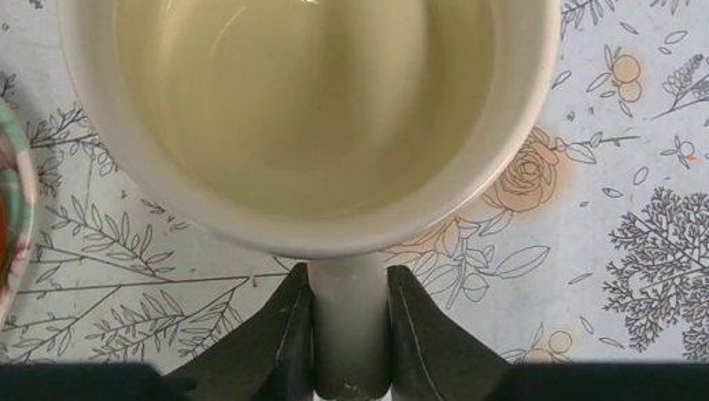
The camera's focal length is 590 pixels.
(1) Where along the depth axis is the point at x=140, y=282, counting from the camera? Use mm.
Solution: Around 186 mm.
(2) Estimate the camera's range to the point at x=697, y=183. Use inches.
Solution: Around 8.2 in.
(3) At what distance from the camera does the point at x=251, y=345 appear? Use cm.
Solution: Around 9.1 cm.
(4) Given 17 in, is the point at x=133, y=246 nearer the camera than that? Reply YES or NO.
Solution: YES.
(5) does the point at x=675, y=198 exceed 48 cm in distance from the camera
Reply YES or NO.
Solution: NO.
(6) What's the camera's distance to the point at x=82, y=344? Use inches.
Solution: Around 7.3 in.
